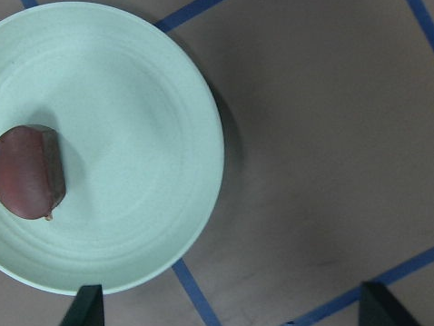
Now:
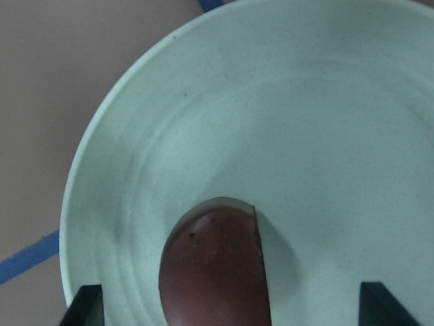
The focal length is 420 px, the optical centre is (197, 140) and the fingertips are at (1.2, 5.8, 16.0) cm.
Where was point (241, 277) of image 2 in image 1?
[31, 162]
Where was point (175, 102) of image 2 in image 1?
[6, 66]
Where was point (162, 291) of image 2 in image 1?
out of view
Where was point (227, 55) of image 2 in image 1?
[36, 39]
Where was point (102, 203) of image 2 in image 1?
out of view
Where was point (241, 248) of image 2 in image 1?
[31, 147]
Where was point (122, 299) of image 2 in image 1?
out of view
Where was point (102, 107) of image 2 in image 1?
out of view
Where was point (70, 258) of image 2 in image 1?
out of view
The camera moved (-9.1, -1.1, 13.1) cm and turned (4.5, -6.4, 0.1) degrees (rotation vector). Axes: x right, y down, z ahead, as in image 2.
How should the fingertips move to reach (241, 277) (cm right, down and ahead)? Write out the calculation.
In image 1: (31, 162)
Lens distortion: small
Corrected for the turn = (31, 162) rotated by (-4.5, 6.4, -0.1) degrees = (82, 194)
Parallax in x = 82 - 241 = -159 px
Pixels from centre = 82 - 197 = -115 px
Depth = (focal length * move right - pixels from centre * move ahead) / parallax = (420 * (-9.1) - (-115) * 13.1) / (-159) = (-3822 - (-1506.5)) / (-159) = -2315.5 / (-159) = 14.6 cm
Right of the camera = (x - centre x) * depth / focal length = (241 - 197) * 14.6 / 420 = 1.5 cm
Down from the camera = (y - centre y) * depth / focal length = (277 - 140) * 14.6 / 420 = 4.8 cm
Offset = (right, down, depth) - fingertips = (1.5, 4.8, 14.6) - (1.2, 5.8, 16.0) = (0.3, -1.0, -1.4) cm
Between the fingers? maybe
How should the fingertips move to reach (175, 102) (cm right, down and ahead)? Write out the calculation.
In image 1: (6, 66)
Lens distortion: small
Corrected for the turn = (6, 66) rotated by (-4.5, 6.4, -0.1) degrees = (62, 102)
Parallax in x = 62 - 175 = -113 px
Pixels from centre = 62 - 197 = -135 px
Depth = (focal length * move right - pixels from centre * move ahead) / parallax = (420 * (-9.1) - (-135) * 13.1) / (-113) = (-3822 - (-1768.5)) / (-113) = -2053.5 / (-113) = 18.2 cm
Right of the camera = (x - centre x) * depth / focal length = (175 - 197) * 18.2 / 420 = -1.0 cm
Down from the camera = (y - centre y) * depth / focal length = (102 - 140) * 18.2 / 420 = -1.6 cm
Offset = (right, down, depth) - fingertips = (-1.0, -1.6, 18.2) - (1.2, 5.8, 16.0) = (-2.2, -7.4, 2.2) cm
Between the fingers? no
